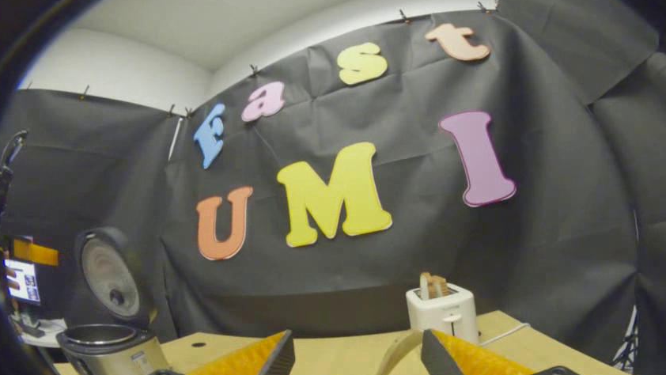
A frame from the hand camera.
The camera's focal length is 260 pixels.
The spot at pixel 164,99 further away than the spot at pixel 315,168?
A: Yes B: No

A

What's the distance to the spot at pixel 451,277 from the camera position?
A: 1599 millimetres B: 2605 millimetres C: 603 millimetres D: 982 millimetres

C

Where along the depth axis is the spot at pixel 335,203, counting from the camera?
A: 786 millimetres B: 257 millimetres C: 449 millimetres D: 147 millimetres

A

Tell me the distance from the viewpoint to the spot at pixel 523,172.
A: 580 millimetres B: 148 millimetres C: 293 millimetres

A

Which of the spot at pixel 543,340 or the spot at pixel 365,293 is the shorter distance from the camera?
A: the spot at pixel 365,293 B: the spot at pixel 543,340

B

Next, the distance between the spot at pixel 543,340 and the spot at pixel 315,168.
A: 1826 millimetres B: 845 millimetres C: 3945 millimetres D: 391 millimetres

B

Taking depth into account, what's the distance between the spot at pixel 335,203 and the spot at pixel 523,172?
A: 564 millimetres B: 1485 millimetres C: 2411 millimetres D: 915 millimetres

A

